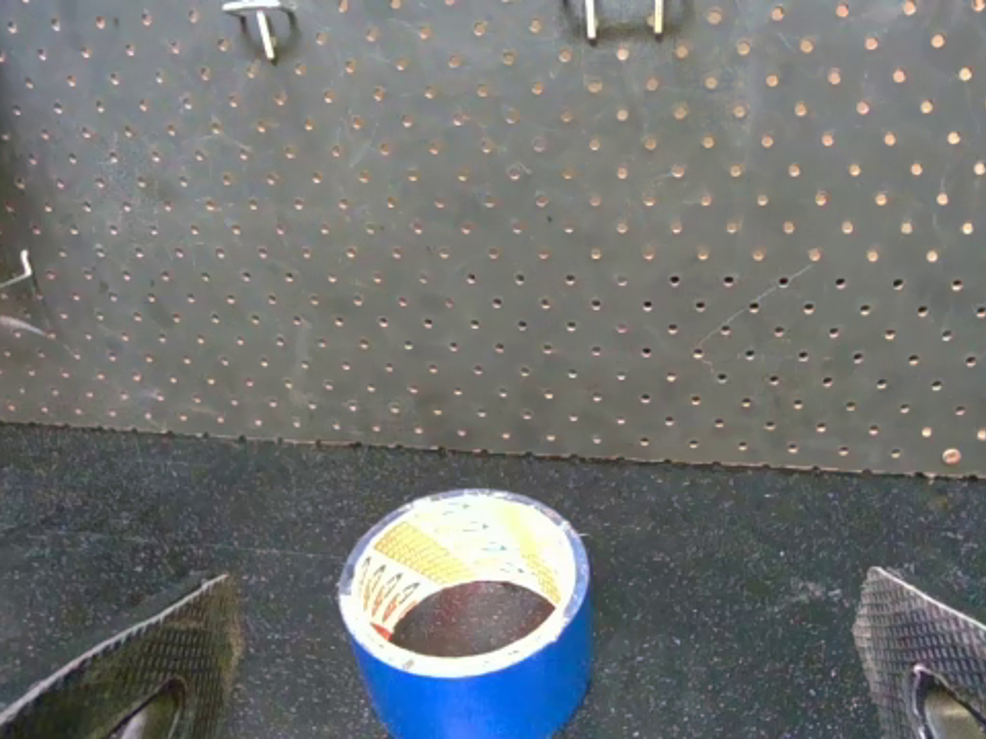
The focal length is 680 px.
vertical aim offset for the roll at (471,604), gripper frame ... 0.154 m down
the roll at (471,604) depth along approach from the fingertips ... 0.138 m
the roll at (471,604) offset left or right of the gripper ... 0.037 m to the left
